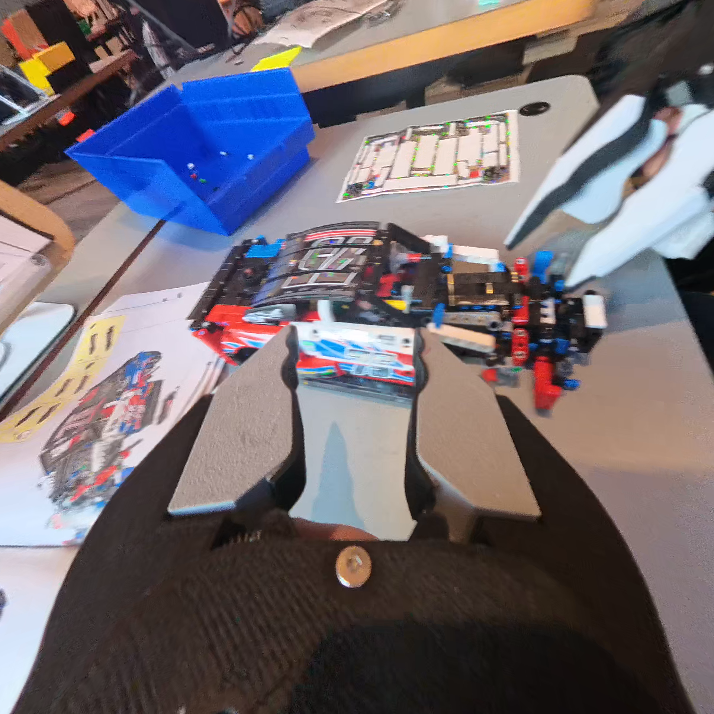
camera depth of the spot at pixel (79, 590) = 2.0 in
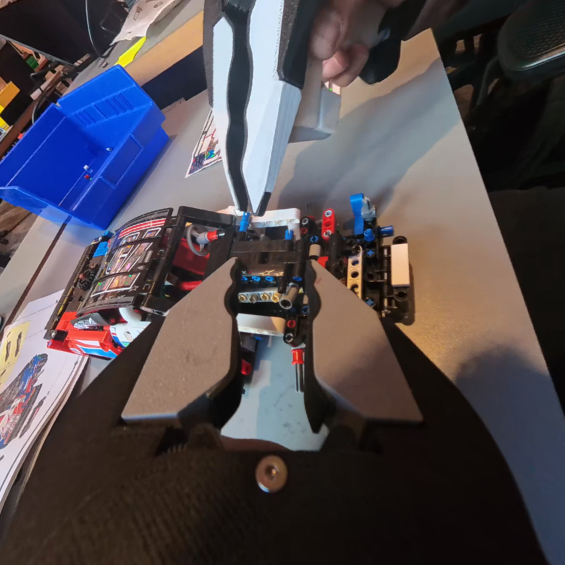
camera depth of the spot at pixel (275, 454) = 2.1 in
